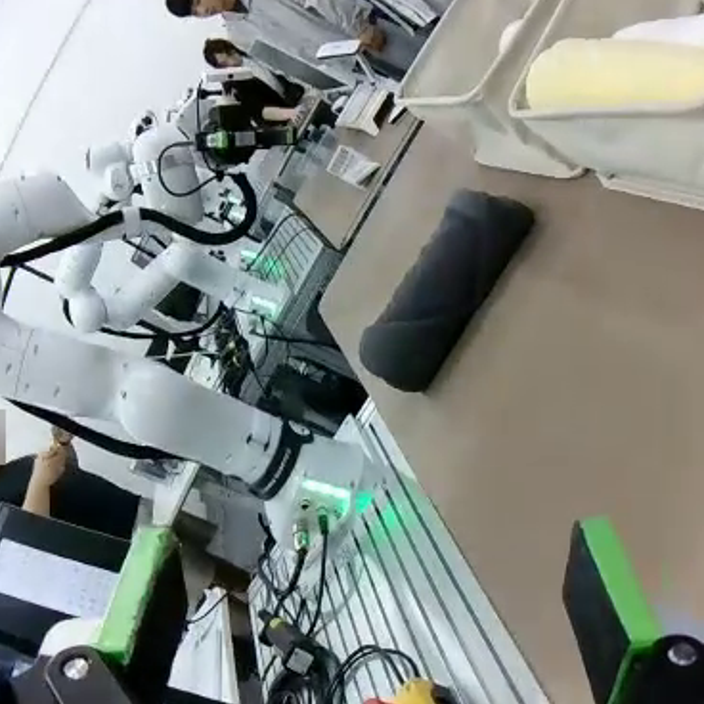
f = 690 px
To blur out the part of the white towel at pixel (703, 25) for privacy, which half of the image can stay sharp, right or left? left
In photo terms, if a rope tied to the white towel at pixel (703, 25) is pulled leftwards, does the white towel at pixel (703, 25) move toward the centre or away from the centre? toward the centre
